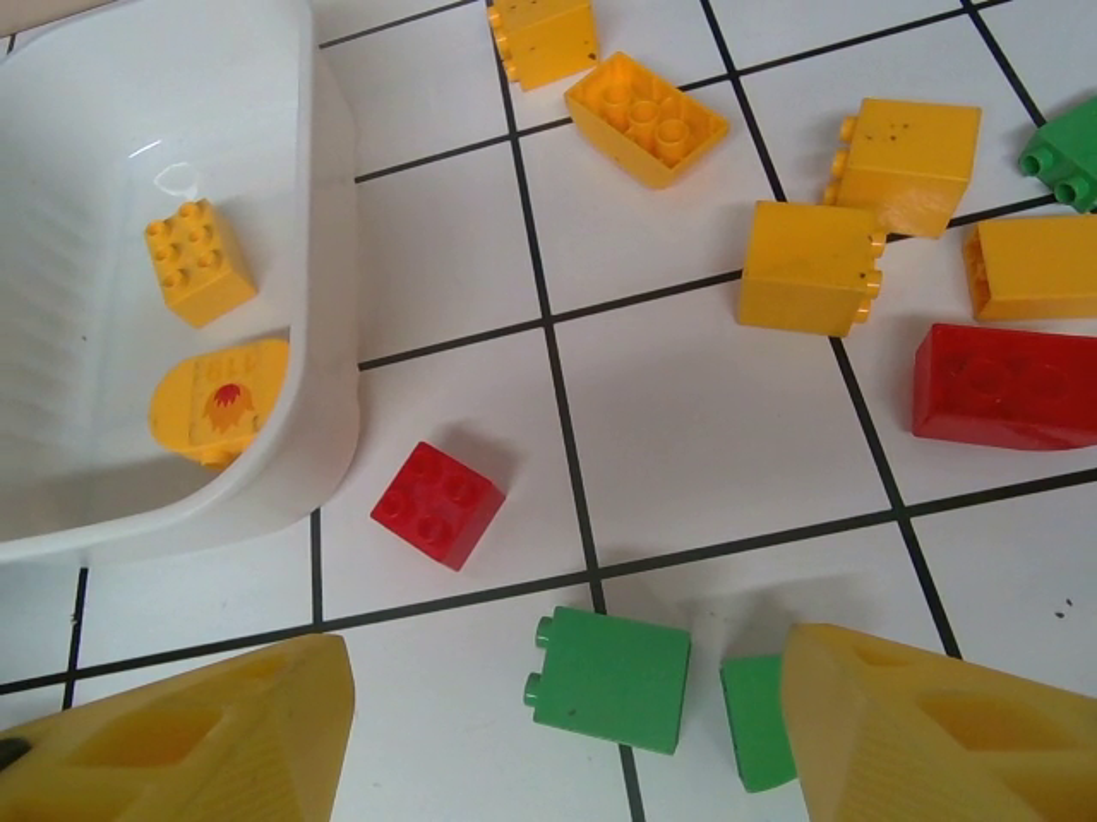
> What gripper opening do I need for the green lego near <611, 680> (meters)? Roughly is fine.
0.04m
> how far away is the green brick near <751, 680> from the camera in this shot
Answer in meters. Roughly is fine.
0.19m
